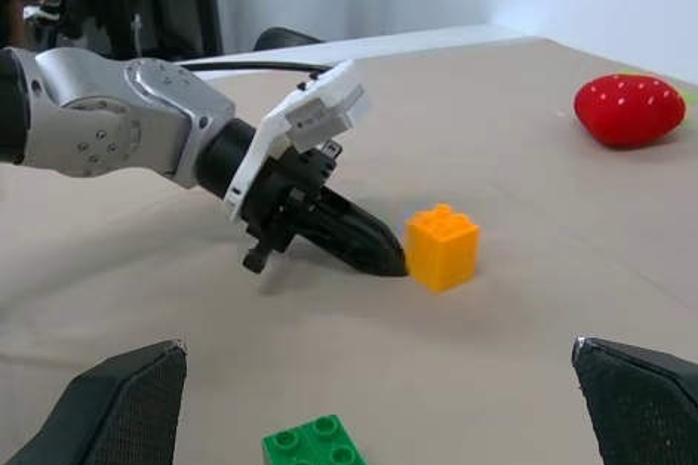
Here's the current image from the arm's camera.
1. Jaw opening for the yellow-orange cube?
4.1cm
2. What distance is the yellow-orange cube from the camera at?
32.6cm
